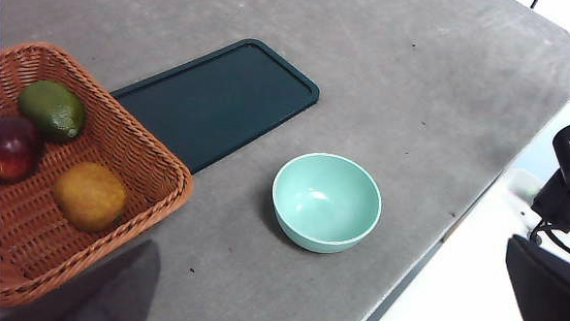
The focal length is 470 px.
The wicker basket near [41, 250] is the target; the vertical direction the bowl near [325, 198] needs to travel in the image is down.
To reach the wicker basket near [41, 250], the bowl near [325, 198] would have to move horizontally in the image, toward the left.
